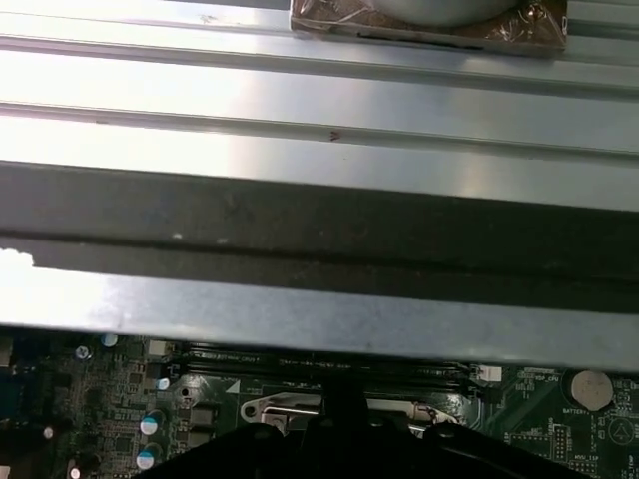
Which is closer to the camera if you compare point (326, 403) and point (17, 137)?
point (326, 403)

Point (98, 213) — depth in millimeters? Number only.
44

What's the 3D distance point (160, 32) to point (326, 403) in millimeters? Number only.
224

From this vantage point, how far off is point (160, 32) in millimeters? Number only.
230

